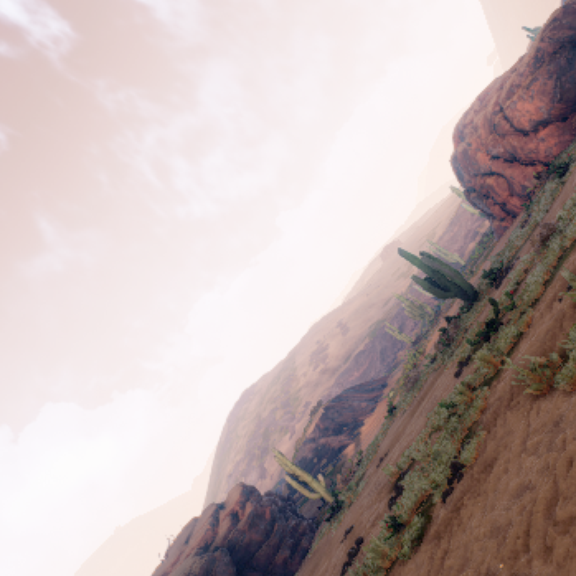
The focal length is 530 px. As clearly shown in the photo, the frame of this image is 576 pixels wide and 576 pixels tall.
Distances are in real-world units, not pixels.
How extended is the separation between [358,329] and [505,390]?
69.8 metres

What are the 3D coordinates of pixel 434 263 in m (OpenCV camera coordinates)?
(4.70, -0.86, 16.62)

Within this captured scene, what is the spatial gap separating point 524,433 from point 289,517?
21.7 m

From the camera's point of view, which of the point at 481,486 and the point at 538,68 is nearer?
the point at 481,486

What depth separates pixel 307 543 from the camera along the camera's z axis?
71.3 ft

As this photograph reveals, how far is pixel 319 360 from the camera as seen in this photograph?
78.0 meters

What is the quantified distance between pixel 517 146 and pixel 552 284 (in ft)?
53.3

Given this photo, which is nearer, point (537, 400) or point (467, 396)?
point (537, 400)

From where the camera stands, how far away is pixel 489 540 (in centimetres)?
454

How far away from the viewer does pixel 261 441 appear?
7587 cm

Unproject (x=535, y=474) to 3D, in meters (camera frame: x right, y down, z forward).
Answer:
(2.00, 1.47, 4.36)

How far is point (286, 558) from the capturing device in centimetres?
2063

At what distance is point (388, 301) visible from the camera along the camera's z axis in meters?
73.6

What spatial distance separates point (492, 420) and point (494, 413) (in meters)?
0.22

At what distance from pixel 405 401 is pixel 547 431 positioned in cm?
1440

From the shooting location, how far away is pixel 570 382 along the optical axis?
4.66 metres

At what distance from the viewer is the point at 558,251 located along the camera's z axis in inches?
347

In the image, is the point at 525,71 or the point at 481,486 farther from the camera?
the point at 525,71

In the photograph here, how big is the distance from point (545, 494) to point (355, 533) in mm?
8615

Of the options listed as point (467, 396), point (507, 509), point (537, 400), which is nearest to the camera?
point (507, 509)

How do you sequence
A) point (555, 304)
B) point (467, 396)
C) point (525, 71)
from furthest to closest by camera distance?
1. point (525, 71)
2. point (467, 396)
3. point (555, 304)

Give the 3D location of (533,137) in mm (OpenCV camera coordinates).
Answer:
(10337, -6351, 21259)

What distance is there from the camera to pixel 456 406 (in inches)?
339
